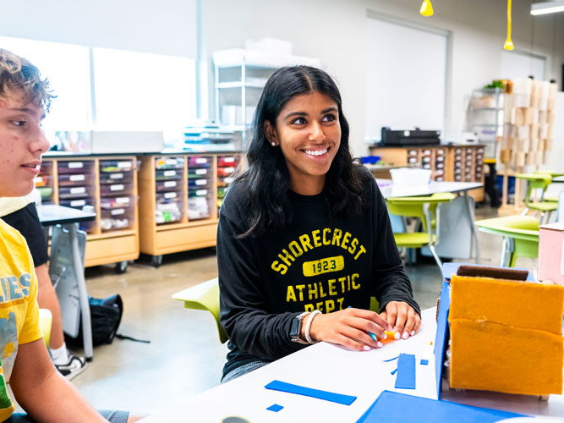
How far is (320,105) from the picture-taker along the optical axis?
64.6 inches

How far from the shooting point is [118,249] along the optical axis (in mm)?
5075

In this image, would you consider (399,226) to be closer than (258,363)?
No

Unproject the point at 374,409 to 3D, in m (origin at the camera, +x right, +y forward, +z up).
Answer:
(0.14, 0.91, -0.30)

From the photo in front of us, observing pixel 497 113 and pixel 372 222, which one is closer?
pixel 372 222

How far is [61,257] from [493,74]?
9164mm

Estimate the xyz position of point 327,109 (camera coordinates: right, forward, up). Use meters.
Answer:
(0.13, 1.66, 0.28)

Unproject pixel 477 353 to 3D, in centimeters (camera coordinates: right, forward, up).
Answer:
(30, 94, -22)

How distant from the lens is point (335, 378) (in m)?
1.06

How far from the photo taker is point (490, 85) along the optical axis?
1000 centimetres

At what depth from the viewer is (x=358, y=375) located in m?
1.08

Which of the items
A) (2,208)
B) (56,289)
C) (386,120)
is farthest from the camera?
(386,120)

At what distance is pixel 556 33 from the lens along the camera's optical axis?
12.4m

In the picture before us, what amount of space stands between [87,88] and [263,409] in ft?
16.8

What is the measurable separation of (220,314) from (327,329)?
40 cm

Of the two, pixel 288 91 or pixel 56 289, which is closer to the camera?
pixel 288 91

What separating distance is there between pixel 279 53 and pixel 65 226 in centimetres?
373

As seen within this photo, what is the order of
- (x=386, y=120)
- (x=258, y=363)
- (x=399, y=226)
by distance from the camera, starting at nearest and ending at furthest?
1. (x=258, y=363)
2. (x=399, y=226)
3. (x=386, y=120)

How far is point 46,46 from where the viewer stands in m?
5.18

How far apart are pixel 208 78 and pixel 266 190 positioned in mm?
4848

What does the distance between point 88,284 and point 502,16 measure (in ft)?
29.4

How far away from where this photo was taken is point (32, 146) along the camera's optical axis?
1080 millimetres

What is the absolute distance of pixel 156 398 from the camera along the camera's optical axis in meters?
2.66
